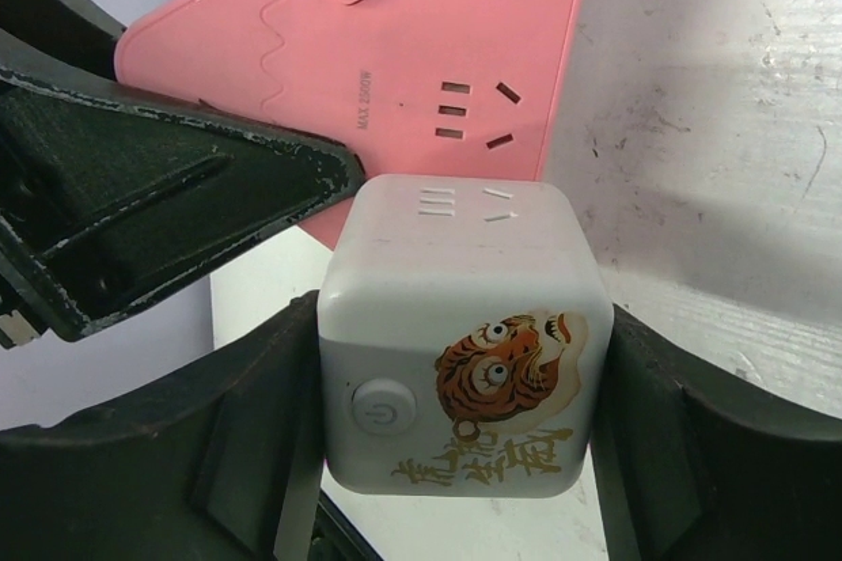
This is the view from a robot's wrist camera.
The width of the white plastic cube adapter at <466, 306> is 5.4 cm.
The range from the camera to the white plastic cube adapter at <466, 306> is 10.7 cm.
